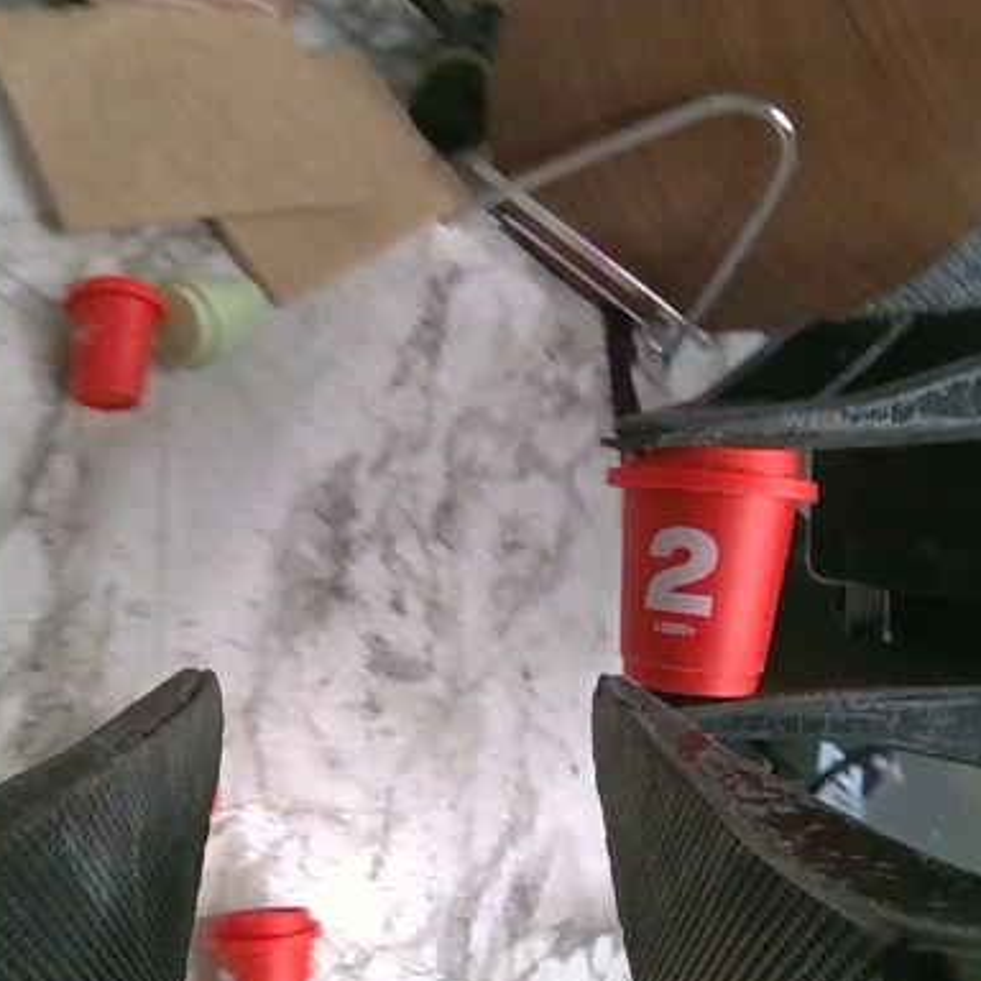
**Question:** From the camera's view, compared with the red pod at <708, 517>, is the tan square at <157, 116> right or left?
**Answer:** left

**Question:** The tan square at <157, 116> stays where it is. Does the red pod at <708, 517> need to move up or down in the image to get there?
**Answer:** up

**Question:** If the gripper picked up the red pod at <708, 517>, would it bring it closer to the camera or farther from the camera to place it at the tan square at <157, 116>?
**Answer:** farther

